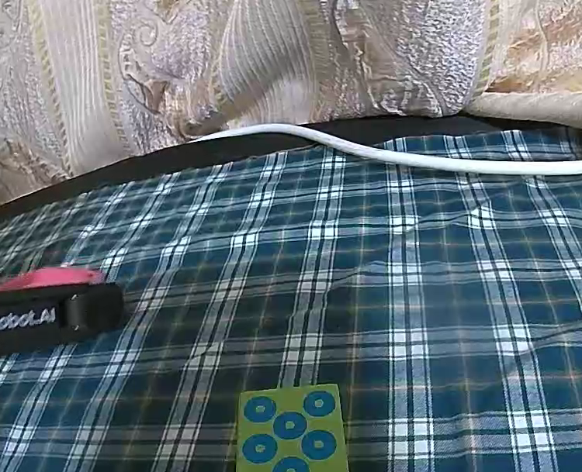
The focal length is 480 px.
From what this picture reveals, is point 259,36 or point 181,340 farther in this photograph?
point 259,36

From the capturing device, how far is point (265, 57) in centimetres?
30.0

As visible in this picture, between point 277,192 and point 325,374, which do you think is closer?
point 325,374

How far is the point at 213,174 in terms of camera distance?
1.060 ft

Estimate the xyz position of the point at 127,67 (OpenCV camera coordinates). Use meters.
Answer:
(-0.115, -0.130, 0.323)

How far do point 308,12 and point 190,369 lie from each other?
0.687 feet

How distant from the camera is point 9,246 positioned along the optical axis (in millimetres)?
324

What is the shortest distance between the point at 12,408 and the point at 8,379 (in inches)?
0.92

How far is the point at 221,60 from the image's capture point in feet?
1.007

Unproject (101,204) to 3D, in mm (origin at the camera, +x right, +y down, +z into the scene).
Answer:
(-135, -29, 329)

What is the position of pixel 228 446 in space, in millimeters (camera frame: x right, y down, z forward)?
(-21, 67, 142)

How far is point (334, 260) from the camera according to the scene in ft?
0.693

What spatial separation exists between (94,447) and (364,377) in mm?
101

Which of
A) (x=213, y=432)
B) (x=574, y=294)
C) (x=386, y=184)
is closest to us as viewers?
(x=213, y=432)

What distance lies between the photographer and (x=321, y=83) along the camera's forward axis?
1.055 ft

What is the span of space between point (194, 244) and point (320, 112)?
150mm

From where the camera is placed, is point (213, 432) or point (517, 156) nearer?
point (213, 432)

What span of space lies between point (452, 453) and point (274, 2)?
252 millimetres

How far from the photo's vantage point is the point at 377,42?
26.5cm

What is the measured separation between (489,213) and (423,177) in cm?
5.1

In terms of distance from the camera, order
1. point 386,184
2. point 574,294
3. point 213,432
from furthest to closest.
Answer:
1. point 386,184
2. point 574,294
3. point 213,432

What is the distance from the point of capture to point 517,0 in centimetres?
22.8

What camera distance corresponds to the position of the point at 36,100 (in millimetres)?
354
